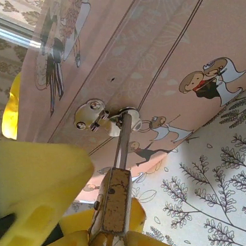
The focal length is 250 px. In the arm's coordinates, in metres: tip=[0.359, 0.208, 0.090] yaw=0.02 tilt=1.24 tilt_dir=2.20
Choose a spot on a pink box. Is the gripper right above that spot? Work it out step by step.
Pink box: pixel (202, 38)
Spot straight below the gripper: (106, 245)
Error right in the image ≈ 0.045 m
Error up in the image ≈ 0.078 m
Image right, in the arm's axes = (cos(yaw), sin(yaw)) = (cos(0.02), sin(0.02)) = (1.000, 0.020)
Image up, in the arm's axes = (-sin(yaw), cos(yaw)) = (-0.020, 1.000)
Move = error right × image right + error up × image up = 0.045 × (1.000, 0.020) + 0.078 × (-0.020, 1.000) = (0.043, 0.079) m
Goal = tip + move = (0.359, 0.208) + (0.043, 0.079) = (0.402, 0.287) m
Distance to move = √(0.043² + 0.079²) = 0.090 m
Lined up (within 0.02 m)? 0.090 ≥ 0.02, so no
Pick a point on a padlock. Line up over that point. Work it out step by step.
Padlock: pixel (111, 202)
Spot straight below the gripper: (106, 245)
Error right in the image ≈ 0.013 m
Error up in the image ≈ 0.013 m
Image right, in the arm's axes = (cos(yaw), sin(yaw)) = (cos(0.02), sin(0.02)) = (1.000, 0.020)
Image up, in the arm's axes = (-sin(yaw), cos(yaw)) = (-0.020, 1.000)
Move = error right × image right + error up × image up = 0.013 × (1.000, 0.020) + 0.013 × (-0.020, 1.000) = (0.013, 0.013) m
Goal = tip + move = (0.359, 0.208) + (0.013, 0.013) = (0.372, 0.221) m
Distance to move = √(0.013² + 0.013²) = 0.018 m
Lined up to begin with (within 0.02 m)? 0.018 < 0.02, so yes
